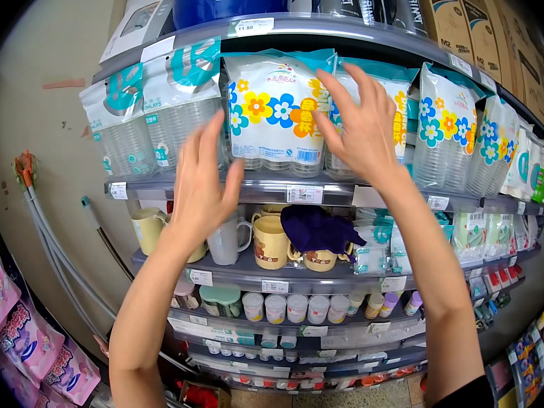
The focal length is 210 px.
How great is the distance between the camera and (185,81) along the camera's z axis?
10.51 inches

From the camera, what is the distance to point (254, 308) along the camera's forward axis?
20.36 inches

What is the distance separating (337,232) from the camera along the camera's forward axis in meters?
0.40

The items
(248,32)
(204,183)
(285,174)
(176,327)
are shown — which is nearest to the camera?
(204,183)

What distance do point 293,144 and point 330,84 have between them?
0.12 metres

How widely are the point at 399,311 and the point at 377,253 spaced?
30.5 centimetres

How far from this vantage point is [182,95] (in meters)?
0.28

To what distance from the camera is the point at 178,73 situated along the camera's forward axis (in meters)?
0.26

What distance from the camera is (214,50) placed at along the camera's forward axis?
0.803ft

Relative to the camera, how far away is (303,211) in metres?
0.42

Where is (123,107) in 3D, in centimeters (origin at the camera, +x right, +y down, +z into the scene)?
(-26.8, -17.6, 27.6)

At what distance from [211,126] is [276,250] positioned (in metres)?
0.30

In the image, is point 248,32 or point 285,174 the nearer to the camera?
point 248,32

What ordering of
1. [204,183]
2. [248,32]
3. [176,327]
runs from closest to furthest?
[204,183], [248,32], [176,327]

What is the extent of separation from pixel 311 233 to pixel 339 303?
256 millimetres

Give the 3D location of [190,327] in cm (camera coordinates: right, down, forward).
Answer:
(-29.6, 44.3, 61.6)

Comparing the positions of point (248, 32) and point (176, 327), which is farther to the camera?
point (176, 327)

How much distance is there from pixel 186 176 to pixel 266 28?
24.7 cm

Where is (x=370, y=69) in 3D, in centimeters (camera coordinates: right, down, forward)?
(15.4, -21.5, 25.5)

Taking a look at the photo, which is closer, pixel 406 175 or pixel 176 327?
pixel 406 175

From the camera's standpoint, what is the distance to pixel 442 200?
311 millimetres

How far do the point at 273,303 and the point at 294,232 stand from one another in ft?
0.77

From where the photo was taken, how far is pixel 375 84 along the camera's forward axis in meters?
0.20
